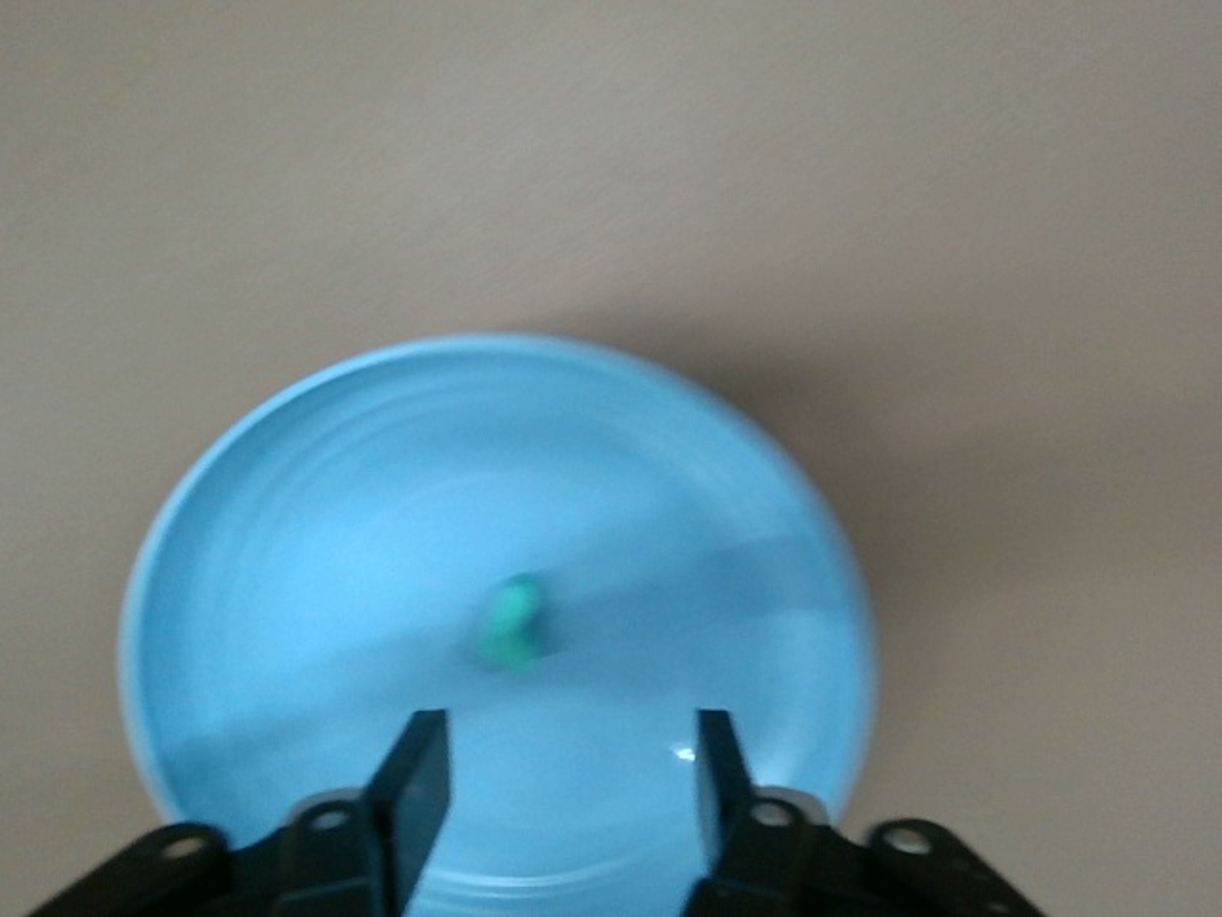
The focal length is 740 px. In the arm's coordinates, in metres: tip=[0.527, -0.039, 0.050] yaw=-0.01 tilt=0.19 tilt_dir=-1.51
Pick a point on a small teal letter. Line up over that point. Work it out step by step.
Small teal letter: pixel (510, 625)
Spot straight below the gripper: (578, 631)
Error right in the image ~ -0.019 m
Error up in the image ~ 0.005 m
Image right, in the arm's axes = (cos(yaw), sin(yaw)) = (cos(-0.01), sin(-0.01)) = (1.000, -0.010)
Image up, in the arm's axes = (-sin(yaw), cos(yaw)) = (0.010, 1.000)
Move = error right * image right + error up * image up = -0.019 * (1.000, -0.010) + 0.005 * (0.010, 1.000) = (-0.019, 0.005) m
New position = tip + move = (0.527, -0.039) + (-0.019, 0.005) = (0.508, -0.034) m
Length of the move = sqrt((-0.019)**2 + 0.005**2) = 0.01965 m
Already lined up (within 0.02 m)? 0.01965 < 0.02, so yes
